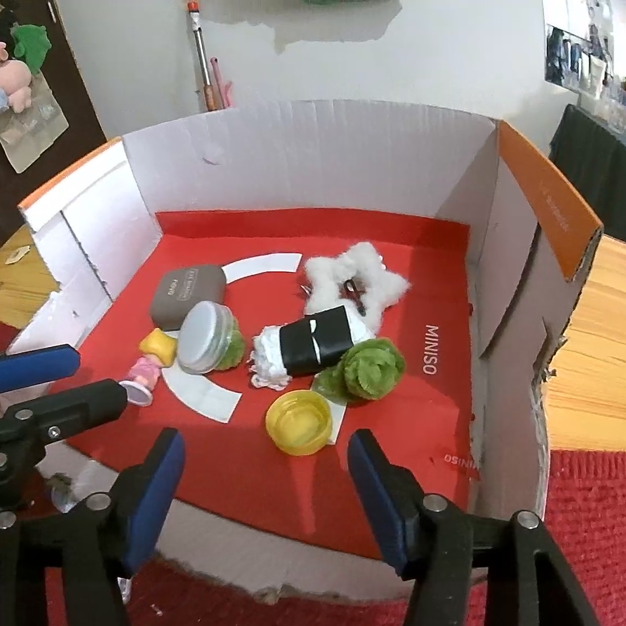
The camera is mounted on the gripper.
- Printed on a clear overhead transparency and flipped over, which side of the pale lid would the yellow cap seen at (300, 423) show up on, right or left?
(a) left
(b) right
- (a)
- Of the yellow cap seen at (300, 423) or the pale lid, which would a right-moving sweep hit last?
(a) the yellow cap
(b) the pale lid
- (a)
